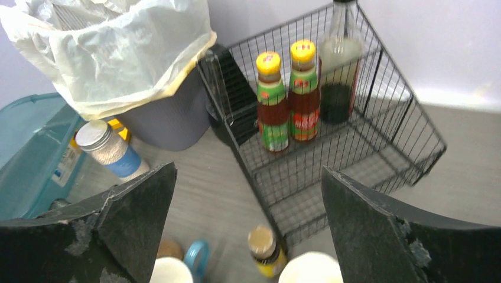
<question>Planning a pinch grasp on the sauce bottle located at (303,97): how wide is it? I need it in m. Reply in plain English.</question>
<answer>Maybe 0.044m.</answer>
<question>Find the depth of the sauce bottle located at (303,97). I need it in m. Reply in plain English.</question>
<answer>0.386m or so.</answer>
